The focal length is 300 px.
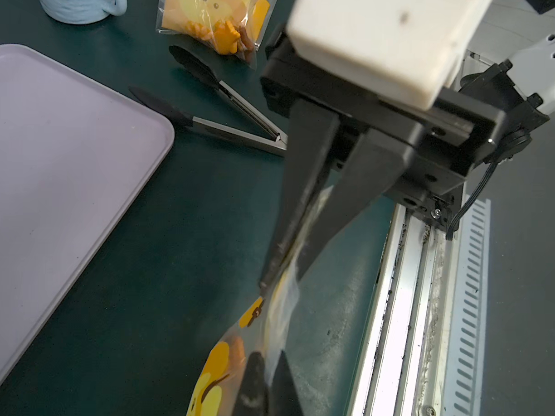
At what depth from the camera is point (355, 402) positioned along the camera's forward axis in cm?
31.4

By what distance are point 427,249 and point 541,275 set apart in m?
0.16

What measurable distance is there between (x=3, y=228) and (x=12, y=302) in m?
0.07

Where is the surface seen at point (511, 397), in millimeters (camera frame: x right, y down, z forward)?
(251, 191, 346)

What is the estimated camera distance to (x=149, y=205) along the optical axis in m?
0.35

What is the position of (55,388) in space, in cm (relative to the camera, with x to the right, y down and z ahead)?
(-19.2, 14.6, 26.0)

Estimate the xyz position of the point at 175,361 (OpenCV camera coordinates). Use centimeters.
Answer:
(-9.7, 13.5, 28.8)

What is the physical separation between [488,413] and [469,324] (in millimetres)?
82

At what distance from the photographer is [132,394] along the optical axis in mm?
271

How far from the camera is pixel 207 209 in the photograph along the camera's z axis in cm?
35.9

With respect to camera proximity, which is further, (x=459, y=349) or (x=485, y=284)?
(x=485, y=284)

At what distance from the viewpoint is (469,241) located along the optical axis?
422 millimetres

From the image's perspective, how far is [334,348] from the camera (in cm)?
33.1

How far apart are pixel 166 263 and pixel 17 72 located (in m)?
0.32

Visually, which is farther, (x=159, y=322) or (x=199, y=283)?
(x=199, y=283)

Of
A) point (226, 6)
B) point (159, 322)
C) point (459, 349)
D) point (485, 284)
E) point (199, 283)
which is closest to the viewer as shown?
point (159, 322)

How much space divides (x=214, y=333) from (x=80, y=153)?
251 mm

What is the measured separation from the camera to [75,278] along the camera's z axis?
294mm

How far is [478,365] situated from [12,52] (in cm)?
68.0

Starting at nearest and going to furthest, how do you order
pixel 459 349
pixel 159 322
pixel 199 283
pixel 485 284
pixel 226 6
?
1. pixel 159 322
2. pixel 199 283
3. pixel 459 349
4. pixel 485 284
5. pixel 226 6

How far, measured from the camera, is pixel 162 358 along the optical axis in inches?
11.31

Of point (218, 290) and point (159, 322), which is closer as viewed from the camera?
point (159, 322)

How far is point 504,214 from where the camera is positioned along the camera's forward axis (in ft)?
1.49
